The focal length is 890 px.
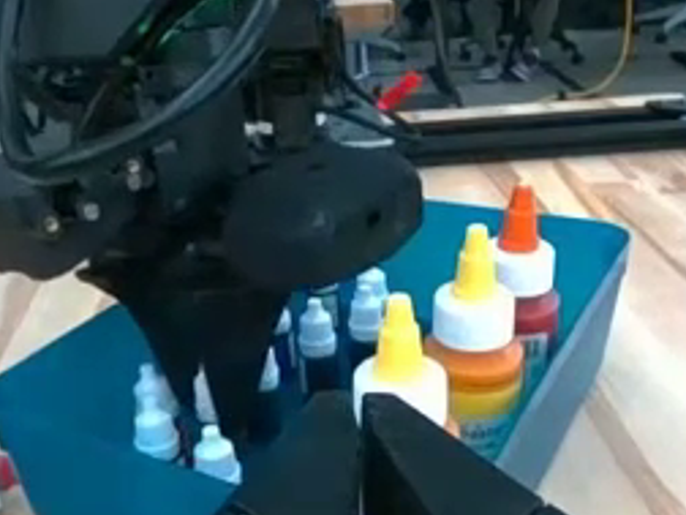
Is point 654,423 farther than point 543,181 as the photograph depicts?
No

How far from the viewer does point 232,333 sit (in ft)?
1.041

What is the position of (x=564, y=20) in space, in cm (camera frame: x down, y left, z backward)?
(-99.5, -92.8, -384.5)

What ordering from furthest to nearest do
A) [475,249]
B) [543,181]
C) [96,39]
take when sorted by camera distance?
[543,181]
[475,249]
[96,39]

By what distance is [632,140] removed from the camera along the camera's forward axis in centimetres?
76.2

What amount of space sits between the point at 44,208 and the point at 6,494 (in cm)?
15.8

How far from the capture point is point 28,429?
11.65 inches

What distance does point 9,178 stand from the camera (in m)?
0.267

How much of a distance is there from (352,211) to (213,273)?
0.196 feet

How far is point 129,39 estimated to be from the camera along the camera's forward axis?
0.237 m

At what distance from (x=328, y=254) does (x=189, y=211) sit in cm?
5.6

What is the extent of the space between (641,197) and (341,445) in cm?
61.1

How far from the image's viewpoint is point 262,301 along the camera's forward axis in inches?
12.57

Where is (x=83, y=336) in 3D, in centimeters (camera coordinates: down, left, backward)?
(3.3, 10.8, -36.0)

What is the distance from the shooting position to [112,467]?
28.6 cm

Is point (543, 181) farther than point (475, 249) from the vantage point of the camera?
Yes

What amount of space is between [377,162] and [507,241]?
6.8 centimetres

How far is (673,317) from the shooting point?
0.488 m

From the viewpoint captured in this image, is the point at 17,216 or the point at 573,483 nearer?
the point at 17,216

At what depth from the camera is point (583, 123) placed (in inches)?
30.26

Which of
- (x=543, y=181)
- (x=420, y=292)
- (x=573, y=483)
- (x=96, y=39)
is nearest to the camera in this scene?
(x=96, y=39)

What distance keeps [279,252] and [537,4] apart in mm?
3668

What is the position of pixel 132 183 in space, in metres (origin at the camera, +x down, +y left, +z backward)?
(-0.023, 0.066, -0.273)
